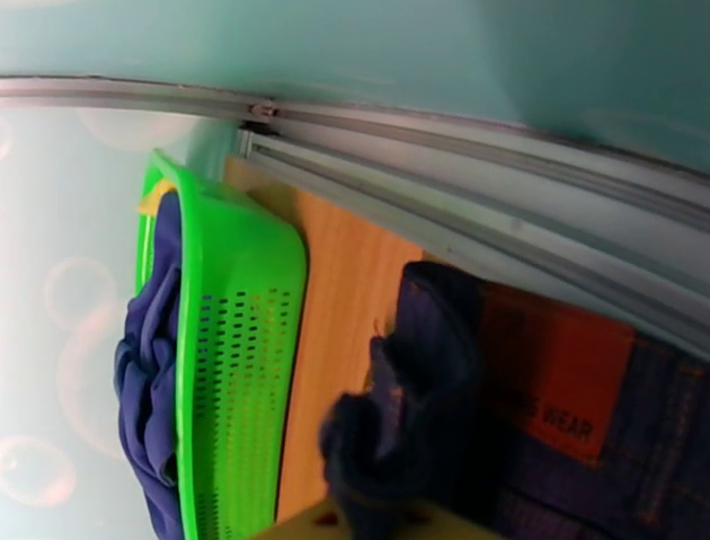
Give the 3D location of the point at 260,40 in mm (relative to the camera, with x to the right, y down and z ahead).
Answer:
(-37, -90, 167)

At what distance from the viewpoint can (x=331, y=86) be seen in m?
0.29

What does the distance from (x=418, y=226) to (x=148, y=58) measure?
0.674 ft

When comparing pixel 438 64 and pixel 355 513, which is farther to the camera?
pixel 438 64

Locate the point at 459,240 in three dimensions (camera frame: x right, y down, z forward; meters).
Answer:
(0.051, -0.014, 0.232)

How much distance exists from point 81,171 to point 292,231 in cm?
33.5

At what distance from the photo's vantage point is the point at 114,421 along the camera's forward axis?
1.982 ft

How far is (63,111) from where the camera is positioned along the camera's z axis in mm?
448

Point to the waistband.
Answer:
[406, 418]

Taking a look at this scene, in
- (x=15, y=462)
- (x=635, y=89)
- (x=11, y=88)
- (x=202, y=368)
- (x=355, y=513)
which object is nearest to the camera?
(x=355, y=513)

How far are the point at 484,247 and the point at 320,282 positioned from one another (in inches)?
5.35

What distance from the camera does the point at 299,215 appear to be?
353 millimetres

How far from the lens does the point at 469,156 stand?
0.884ft

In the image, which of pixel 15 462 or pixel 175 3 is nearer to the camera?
pixel 175 3

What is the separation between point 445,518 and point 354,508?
0.02m

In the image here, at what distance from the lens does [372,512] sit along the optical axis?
7.0 centimetres

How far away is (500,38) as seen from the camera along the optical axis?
9.8cm

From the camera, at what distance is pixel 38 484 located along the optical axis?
0.56m
